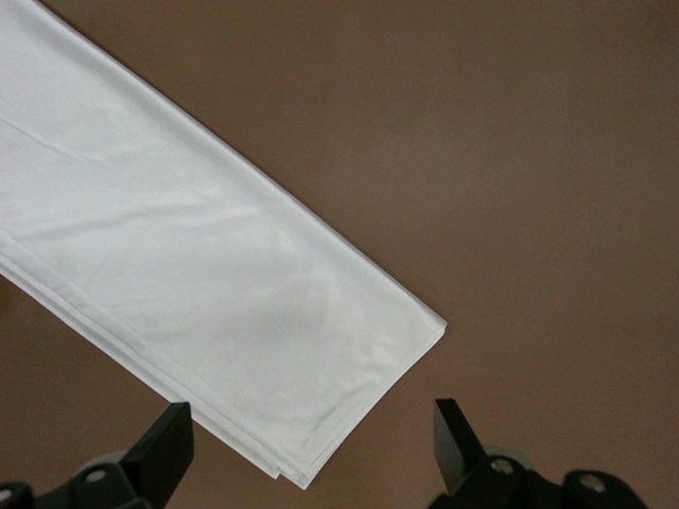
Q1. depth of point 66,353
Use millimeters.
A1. 528mm

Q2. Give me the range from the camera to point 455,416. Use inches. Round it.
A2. 5in

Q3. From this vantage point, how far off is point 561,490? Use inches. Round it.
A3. 4in

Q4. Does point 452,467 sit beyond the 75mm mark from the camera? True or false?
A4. true

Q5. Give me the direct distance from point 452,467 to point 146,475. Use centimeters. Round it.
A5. 9cm

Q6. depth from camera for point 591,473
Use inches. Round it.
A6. 4in

